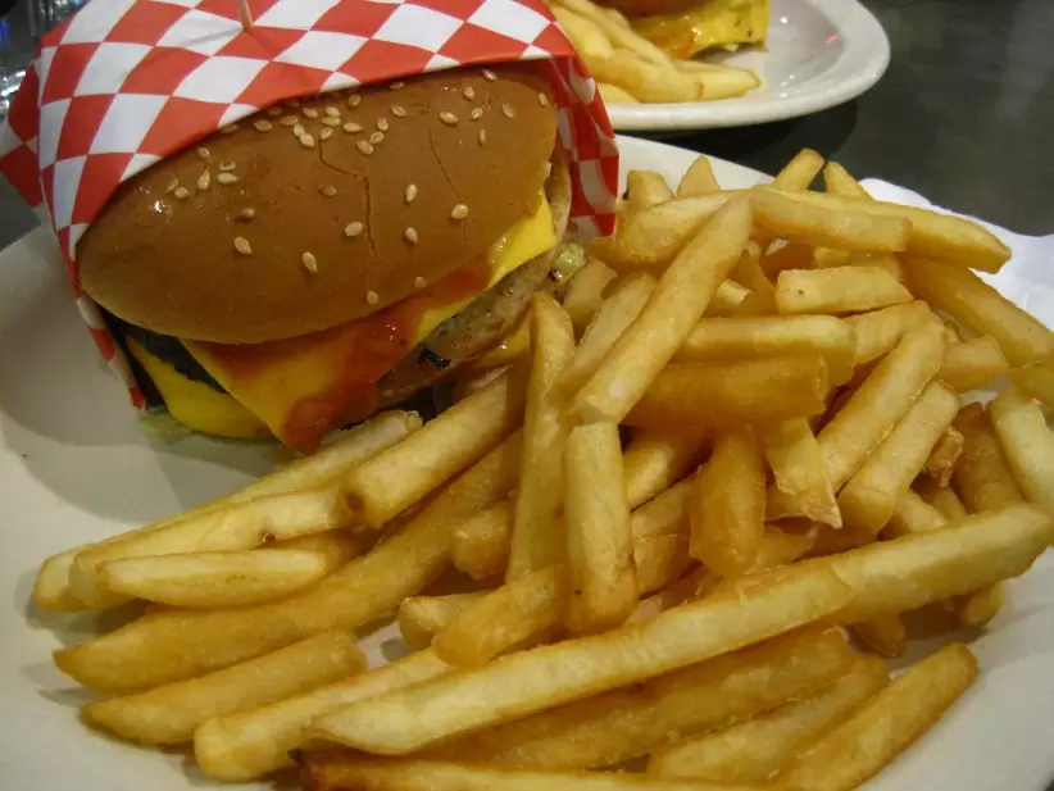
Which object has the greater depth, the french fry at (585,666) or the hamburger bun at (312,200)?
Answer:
The hamburger bun, I'd say.
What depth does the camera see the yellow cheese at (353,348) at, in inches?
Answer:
Around 11.5 inches.
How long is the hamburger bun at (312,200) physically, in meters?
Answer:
I'd guess 0.102 meters.
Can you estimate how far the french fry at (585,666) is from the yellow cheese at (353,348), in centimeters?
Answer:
I get 10.3 centimeters.
